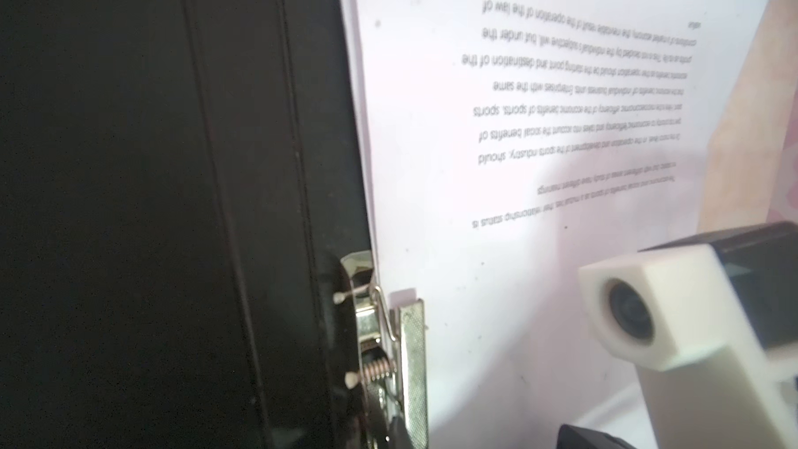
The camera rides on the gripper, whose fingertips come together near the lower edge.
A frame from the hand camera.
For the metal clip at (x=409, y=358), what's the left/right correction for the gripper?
12 millimetres to the right.

